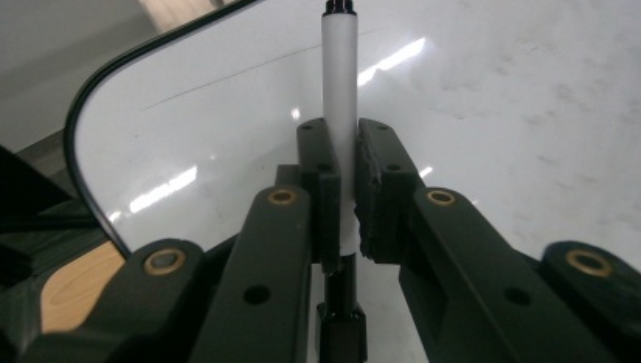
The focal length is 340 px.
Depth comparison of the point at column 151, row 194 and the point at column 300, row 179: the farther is the point at column 151, row 194.
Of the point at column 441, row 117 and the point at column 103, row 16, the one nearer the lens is the point at column 441, row 117.
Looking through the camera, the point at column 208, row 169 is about 11.1 cm away.
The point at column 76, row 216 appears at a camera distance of 109.8 cm.
